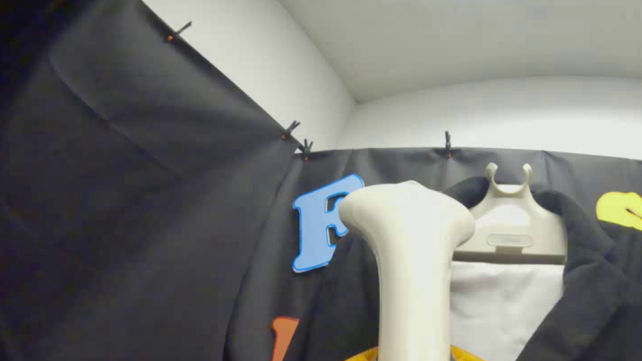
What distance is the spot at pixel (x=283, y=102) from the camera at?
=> 161.5 centimeters from the camera.
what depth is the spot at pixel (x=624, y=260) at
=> Estimated at 13.9 centimeters.
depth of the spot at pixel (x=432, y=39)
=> The depth is 152.9 centimeters.
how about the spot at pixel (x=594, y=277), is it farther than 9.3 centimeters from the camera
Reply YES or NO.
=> YES.
